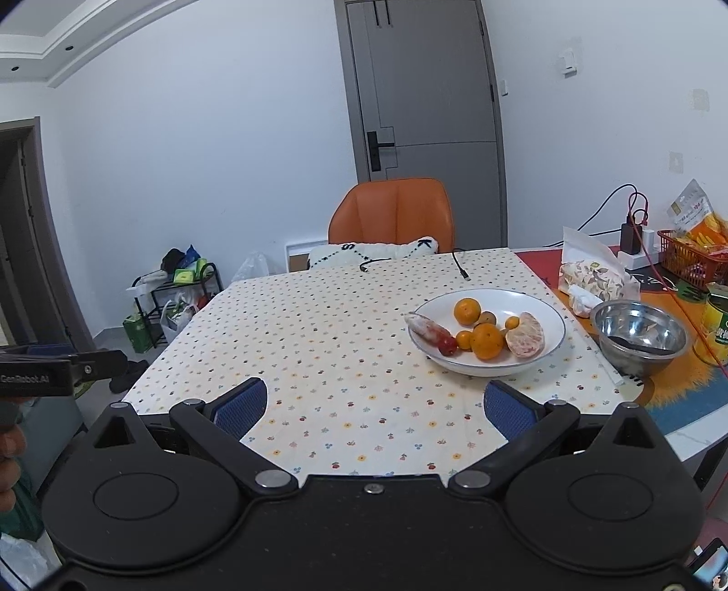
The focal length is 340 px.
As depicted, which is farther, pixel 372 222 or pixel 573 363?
pixel 372 222

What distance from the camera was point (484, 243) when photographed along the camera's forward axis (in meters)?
2.036

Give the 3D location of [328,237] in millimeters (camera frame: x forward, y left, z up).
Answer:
(1245, 169, 232)

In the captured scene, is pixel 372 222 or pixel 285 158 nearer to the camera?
pixel 372 222

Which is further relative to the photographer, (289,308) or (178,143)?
(178,143)

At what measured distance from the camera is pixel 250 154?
1798 mm

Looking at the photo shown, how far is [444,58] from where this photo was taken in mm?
1572

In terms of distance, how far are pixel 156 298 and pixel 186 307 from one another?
0.515 m

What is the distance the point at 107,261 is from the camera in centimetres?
201.6

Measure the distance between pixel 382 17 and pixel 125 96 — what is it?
69.67 inches

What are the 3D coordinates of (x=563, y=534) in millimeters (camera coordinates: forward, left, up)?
(37, -30, -37)

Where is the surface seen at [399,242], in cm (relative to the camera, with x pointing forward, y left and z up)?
(122.5, -9.3, 20.7)

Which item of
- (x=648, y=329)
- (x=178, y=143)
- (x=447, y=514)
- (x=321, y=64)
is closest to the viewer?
(x=447, y=514)

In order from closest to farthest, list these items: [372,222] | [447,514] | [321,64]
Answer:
[447,514], [372,222], [321,64]

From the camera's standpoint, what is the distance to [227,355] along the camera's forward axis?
497 millimetres

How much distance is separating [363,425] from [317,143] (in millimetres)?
1808

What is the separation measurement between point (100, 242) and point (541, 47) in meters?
3.034

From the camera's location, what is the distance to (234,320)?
612mm

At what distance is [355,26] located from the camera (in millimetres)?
1485

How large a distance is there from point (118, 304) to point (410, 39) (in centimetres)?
279.6

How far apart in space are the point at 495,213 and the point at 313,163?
1.130 m

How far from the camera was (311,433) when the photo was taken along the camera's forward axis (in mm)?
333

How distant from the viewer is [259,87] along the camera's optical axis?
1.630 m
